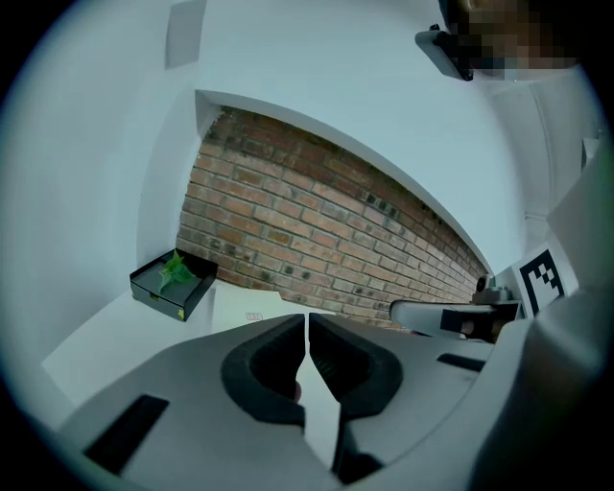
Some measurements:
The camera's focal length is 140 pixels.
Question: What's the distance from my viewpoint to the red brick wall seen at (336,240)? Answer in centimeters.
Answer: 63.0cm.

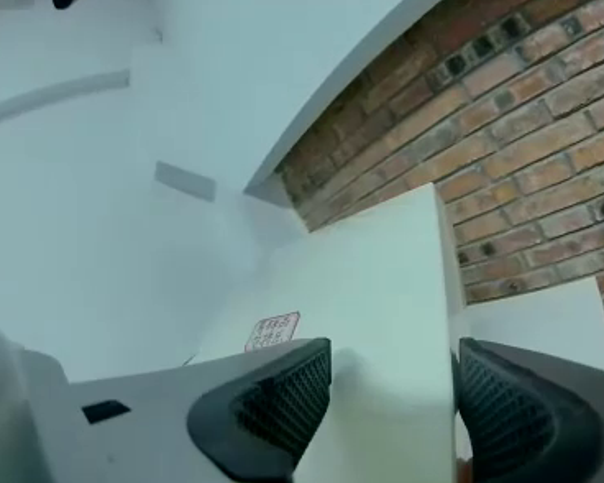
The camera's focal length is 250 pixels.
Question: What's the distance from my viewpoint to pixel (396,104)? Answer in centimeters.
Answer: 52.7cm.

